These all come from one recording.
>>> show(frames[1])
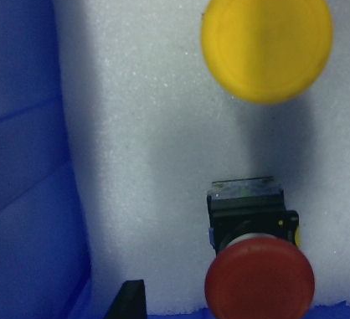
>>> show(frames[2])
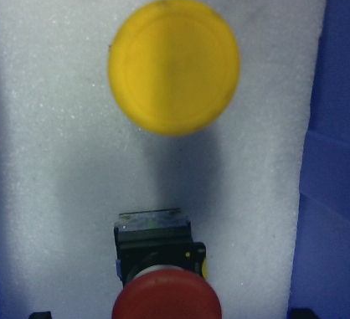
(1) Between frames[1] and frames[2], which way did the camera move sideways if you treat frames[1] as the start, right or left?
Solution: right
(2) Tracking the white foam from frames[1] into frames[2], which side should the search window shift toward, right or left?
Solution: left
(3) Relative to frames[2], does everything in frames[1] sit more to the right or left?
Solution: right
